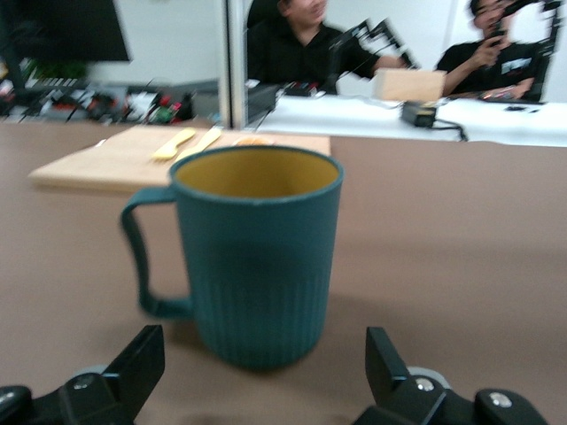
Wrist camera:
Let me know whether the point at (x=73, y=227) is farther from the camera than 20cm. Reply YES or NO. YES
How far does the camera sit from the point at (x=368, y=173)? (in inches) 17.5
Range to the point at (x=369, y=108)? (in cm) 97.0
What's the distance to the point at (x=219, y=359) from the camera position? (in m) 0.180
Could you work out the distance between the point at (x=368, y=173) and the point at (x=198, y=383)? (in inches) 13.6
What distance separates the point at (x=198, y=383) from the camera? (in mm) 167
